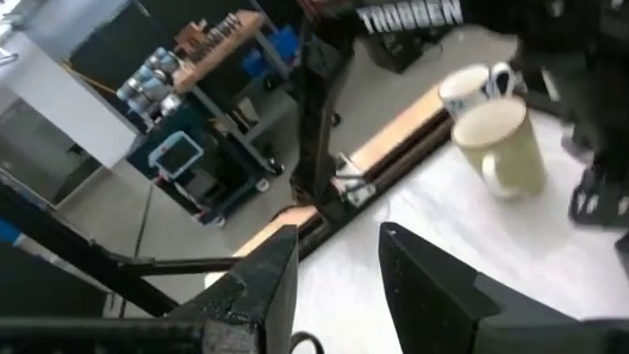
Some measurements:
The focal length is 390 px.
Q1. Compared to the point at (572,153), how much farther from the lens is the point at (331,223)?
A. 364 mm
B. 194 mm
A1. A.

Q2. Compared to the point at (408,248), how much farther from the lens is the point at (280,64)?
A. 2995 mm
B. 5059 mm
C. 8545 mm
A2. A.

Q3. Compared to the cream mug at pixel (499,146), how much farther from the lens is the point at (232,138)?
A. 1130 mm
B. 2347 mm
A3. B.

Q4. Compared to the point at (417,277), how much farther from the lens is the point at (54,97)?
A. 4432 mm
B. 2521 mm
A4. A.

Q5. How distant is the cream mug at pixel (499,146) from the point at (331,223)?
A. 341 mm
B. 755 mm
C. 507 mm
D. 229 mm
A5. A.

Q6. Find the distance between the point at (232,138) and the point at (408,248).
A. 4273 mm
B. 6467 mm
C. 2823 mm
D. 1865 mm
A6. C.

